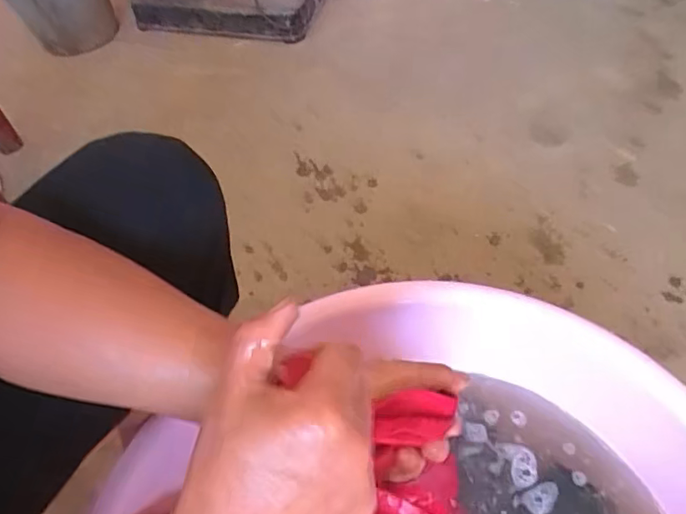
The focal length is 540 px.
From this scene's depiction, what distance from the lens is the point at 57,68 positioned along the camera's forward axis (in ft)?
4.861

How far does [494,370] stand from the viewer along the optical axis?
60.4cm

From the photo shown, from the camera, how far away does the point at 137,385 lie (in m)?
0.327

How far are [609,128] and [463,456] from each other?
2.332 ft

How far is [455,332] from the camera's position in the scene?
0.588 metres

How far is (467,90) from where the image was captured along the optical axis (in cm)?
106.2

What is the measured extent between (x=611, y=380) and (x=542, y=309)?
3.75 inches

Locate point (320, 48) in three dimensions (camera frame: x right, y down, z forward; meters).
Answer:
(-0.047, -0.478, 1.206)

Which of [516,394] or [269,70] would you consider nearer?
[516,394]

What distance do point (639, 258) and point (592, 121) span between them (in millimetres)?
313

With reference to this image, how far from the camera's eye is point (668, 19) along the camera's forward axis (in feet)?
3.826

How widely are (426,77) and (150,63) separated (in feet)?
2.280

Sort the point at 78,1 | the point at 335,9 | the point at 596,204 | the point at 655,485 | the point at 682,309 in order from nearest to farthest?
the point at 655,485 → the point at 682,309 → the point at 596,204 → the point at 78,1 → the point at 335,9

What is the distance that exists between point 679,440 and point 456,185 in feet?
1.865

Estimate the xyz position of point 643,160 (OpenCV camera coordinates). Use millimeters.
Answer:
(546, -176, 932)

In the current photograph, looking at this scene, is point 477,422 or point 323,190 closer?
point 477,422

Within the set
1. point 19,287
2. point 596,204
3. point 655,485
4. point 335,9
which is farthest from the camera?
point 335,9

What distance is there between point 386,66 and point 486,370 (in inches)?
30.82

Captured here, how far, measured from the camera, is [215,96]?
1.326m

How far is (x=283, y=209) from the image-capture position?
93.2 centimetres

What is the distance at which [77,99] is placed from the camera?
1522mm

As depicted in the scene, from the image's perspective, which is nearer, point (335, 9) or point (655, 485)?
point (655, 485)

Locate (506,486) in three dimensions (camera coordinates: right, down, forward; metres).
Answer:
(0.168, 0.231, 0.551)
